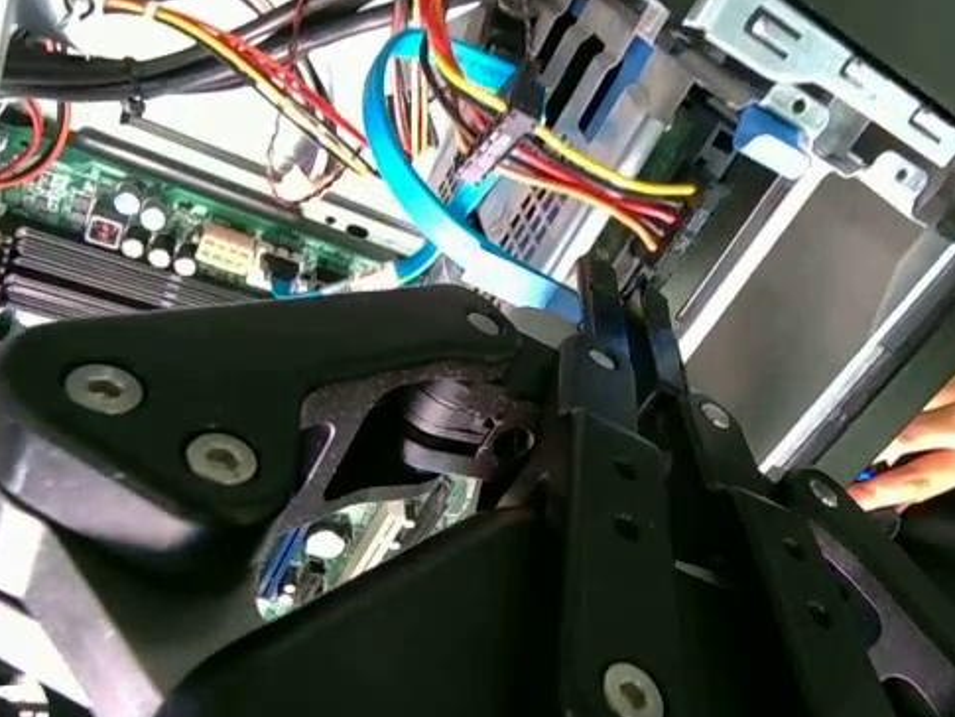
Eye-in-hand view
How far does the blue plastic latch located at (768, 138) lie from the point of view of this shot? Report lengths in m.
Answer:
About 0.165 m.
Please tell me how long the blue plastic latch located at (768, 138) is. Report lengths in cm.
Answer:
Somewhere around 1.8 cm.
